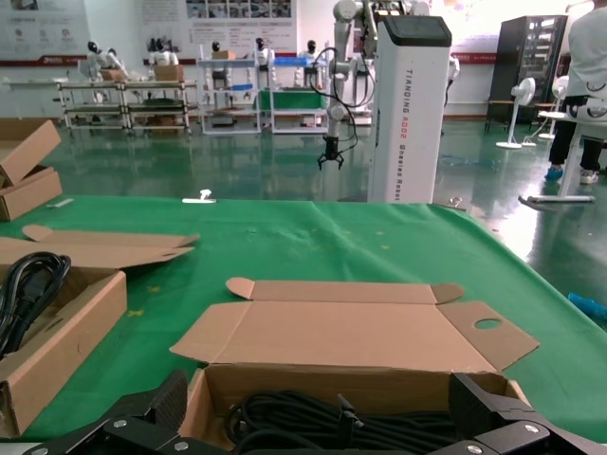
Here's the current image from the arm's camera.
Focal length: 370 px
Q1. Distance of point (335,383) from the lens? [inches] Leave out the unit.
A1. 11.5

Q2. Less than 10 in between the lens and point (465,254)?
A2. nope

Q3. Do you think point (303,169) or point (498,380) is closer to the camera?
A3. point (498,380)

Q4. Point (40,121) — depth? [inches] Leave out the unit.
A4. 32.0

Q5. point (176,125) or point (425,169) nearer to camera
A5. point (425,169)

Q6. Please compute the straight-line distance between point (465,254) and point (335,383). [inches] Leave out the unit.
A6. 15.2

